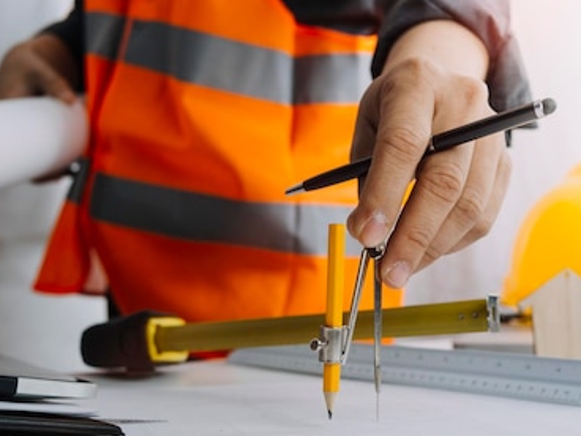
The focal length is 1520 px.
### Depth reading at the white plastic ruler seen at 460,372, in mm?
roughly 1010 mm

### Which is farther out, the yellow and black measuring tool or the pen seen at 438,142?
the yellow and black measuring tool

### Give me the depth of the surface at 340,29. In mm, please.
roughly 1252 mm

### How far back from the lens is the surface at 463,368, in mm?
roughly 1010 mm

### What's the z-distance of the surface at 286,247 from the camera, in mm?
roughly 1257 mm

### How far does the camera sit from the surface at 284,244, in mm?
roughly 1256 mm

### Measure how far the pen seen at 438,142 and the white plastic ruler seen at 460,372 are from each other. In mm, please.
roughly 200 mm

